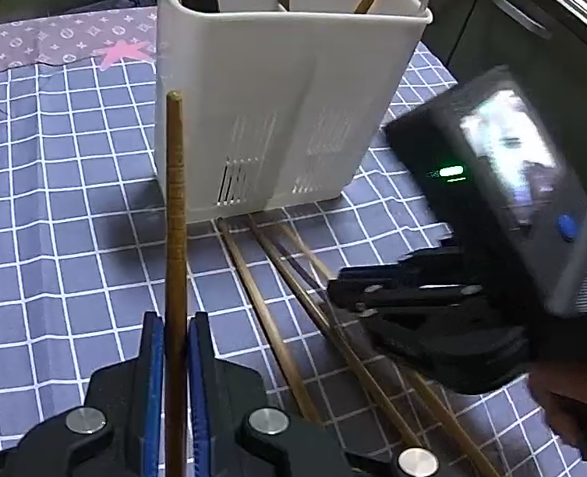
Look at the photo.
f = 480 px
camera range to the spot at <535, 372>: 168 mm
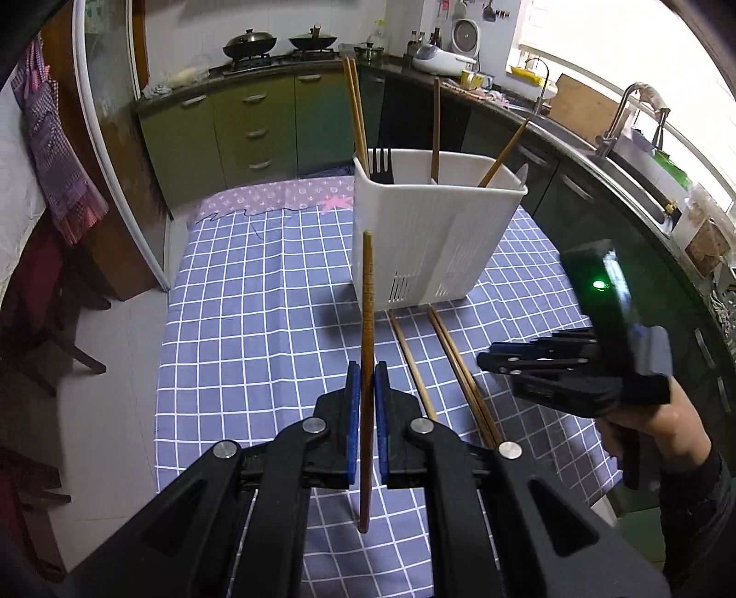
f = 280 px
camera range to the spot at <163, 278>: 1102 mm
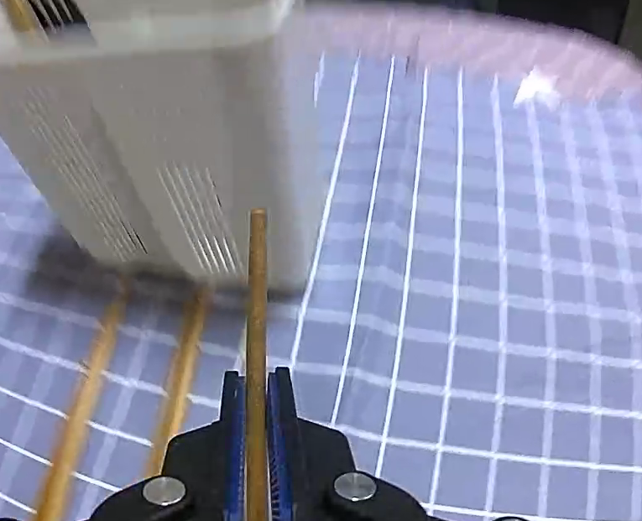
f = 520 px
camera range to the spot at <2, 248>: 304 mm
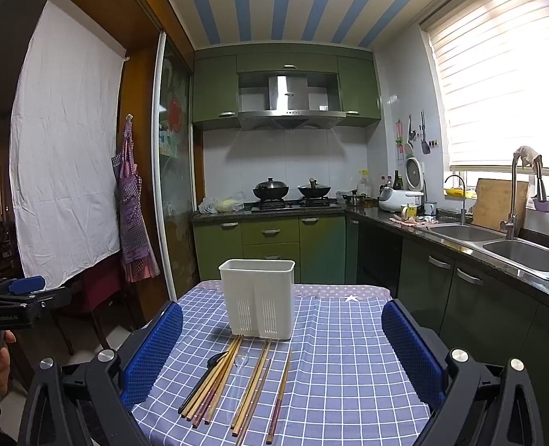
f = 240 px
camera range to the spot at <350, 353>: 402 mm
